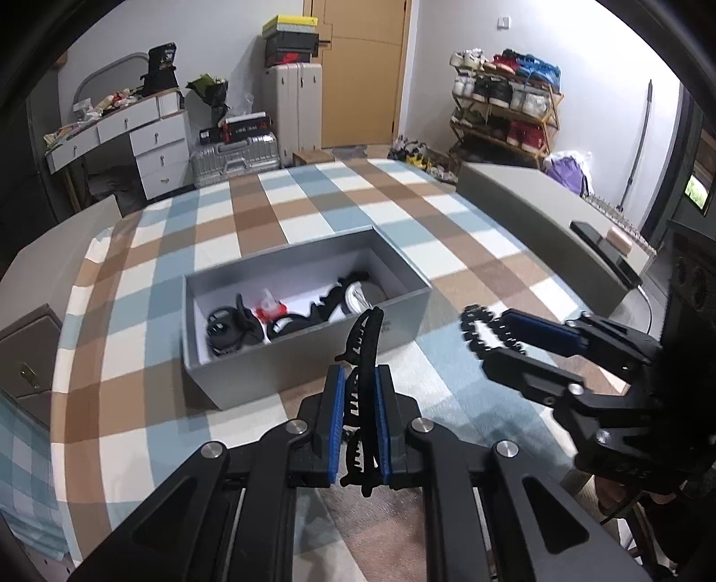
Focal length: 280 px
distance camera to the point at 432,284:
12 in
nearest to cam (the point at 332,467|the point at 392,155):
the point at 332,467
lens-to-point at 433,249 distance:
14 in
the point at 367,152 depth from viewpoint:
79 in
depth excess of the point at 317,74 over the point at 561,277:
31 in
